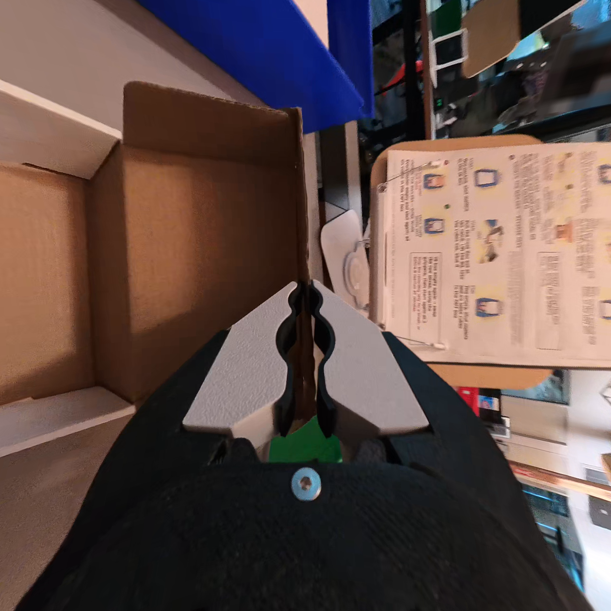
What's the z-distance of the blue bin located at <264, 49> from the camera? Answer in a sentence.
Measured from the camera, the blue bin located at <264, 49> is 23.8 cm away.
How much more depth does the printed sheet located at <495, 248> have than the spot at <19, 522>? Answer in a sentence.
How much farther the printed sheet located at <495, 248> is than the spot at <19, 522> from the camera: 19.6 cm.
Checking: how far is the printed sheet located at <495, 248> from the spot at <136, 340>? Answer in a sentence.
In the real scene, the printed sheet located at <495, 248> and the spot at <136, 340> are separated by 41.3 cm, point to point.
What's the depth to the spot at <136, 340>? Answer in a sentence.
Looking through the camera, the spot at <136, 340> is about 14.4 cm away.
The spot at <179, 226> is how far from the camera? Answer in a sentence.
The spot at <179, 226> is at a depth of 15.1 cm.
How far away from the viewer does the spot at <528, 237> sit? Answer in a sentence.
The range from the camera to the spot at <528, 237> is 33.8 cm.
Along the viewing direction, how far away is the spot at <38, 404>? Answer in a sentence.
The camera is separated from the spot at <38, 404> by 14.5 cm.
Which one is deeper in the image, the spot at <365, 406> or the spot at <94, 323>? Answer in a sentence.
Between the spot at <94, 323> and the spot at <365, 406>, the more distant from the lens is the spot at <94, 323>.
